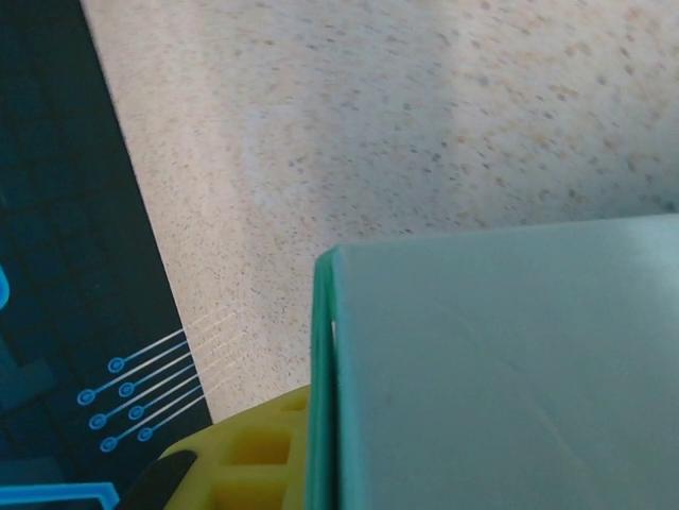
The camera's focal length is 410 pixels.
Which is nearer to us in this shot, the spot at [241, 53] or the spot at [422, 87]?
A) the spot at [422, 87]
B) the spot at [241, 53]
A

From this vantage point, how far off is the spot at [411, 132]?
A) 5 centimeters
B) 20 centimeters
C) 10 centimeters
B

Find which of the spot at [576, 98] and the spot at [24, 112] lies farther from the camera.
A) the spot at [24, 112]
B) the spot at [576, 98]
A

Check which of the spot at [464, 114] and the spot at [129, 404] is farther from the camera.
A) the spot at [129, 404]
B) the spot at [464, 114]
A

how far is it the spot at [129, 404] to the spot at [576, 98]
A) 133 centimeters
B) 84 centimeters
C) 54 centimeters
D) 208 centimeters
C

